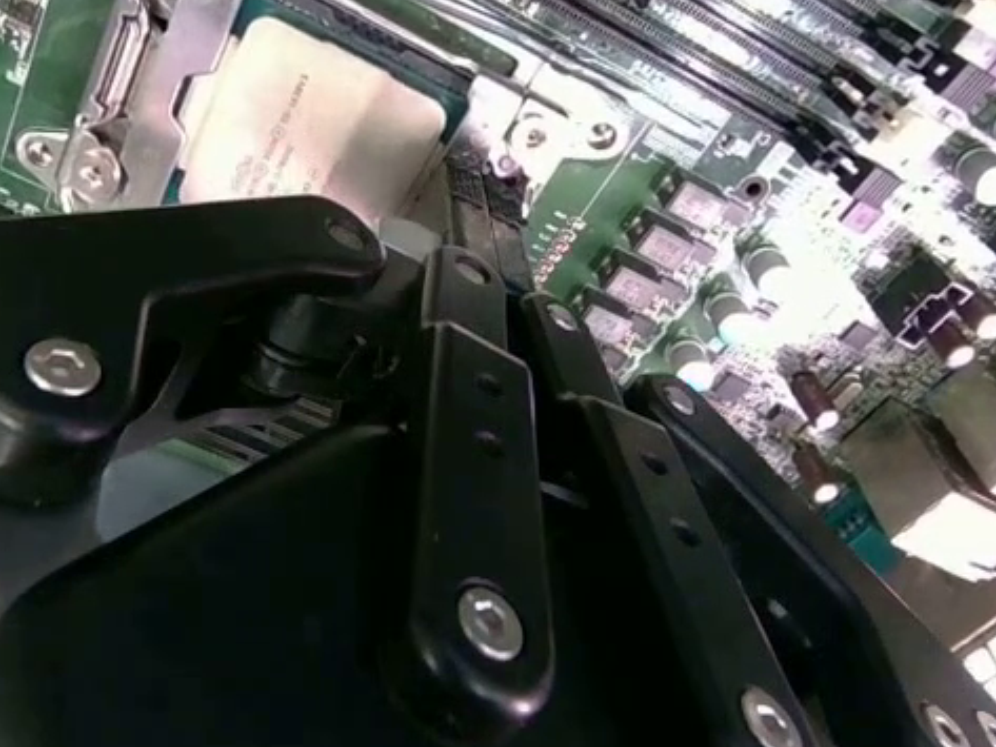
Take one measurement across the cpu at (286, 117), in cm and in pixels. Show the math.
Real span ≈ 4.5 cm
Edges: (192, 104), (438, 139)
Span in pixels = sqrt((438 - 192)^2 + (139 - 104)^2) = 248 px
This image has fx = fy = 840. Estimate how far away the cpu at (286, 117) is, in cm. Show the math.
Distance = focal length * real span / span in pixels = 840 * 4.5 / 248 = 15.2 cm
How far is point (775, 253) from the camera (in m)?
0.163
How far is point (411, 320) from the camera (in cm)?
10.8
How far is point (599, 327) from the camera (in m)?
0.170
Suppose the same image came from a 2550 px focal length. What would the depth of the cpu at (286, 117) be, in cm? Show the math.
Distance = focal length * real span / span in pixels = 2550 * 4.5 / 248 = 46.3 cm
